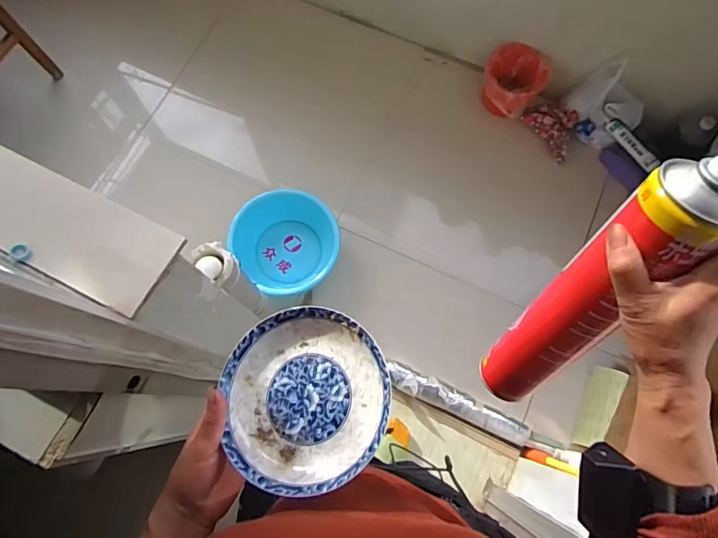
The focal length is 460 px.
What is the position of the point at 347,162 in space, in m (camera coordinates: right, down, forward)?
(-0.065, -0.577, 2.462)

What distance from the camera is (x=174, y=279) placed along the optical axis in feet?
2.017

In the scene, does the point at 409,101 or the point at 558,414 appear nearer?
the point at 558,414

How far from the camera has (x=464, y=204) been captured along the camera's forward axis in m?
2.340

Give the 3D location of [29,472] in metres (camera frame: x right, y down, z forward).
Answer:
(-0.805, 0.497, 1.114)

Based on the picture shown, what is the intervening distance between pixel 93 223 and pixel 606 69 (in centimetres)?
154.6

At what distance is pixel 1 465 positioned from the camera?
1.074 metres

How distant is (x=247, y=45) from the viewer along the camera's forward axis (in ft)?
6.624

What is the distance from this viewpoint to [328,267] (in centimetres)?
139.7

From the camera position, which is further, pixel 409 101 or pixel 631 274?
pixel 409 101

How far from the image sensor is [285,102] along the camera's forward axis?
2246mm

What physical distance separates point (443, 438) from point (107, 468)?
915mm

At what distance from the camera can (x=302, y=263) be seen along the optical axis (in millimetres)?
1485

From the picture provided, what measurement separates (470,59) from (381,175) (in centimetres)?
71.0

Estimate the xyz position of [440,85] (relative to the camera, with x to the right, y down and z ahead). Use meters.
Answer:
(0.382, -0.862, 2.145)

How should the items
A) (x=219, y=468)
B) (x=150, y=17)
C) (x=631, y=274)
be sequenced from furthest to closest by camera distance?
(x=150, y=17), (x=219, y=468), (x=631, y=274)

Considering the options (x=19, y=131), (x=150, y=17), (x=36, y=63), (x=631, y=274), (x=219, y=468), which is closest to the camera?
(x=631, y=274)

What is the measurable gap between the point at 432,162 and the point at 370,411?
208.9 centimetres

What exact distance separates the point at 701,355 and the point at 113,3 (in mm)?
2556

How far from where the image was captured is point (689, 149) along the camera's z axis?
137.3 centimetres

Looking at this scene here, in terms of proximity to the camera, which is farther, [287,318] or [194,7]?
[194,7]

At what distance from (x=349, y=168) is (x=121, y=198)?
3.804 ft

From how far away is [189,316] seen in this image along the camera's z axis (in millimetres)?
691
